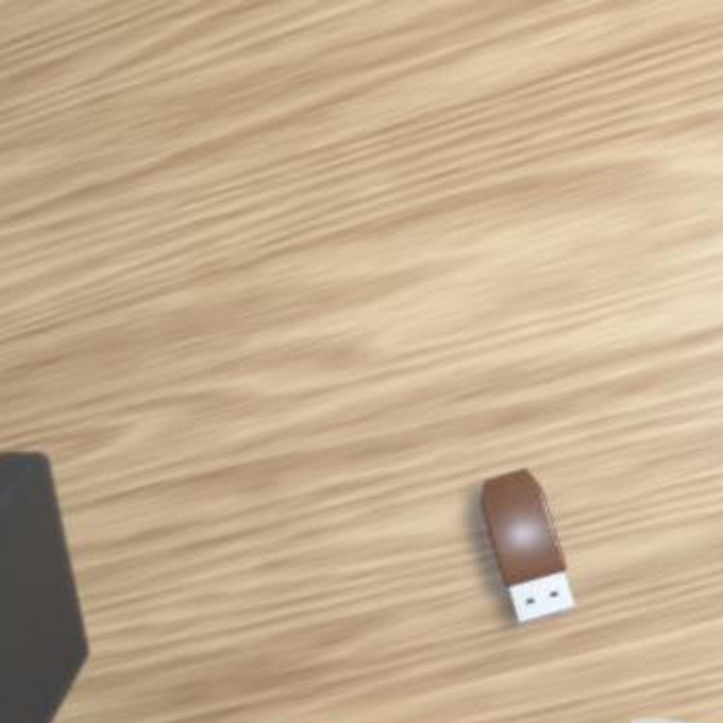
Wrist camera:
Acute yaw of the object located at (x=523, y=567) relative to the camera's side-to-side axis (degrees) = 75
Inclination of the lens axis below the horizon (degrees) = 74
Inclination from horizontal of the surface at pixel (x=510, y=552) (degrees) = 1
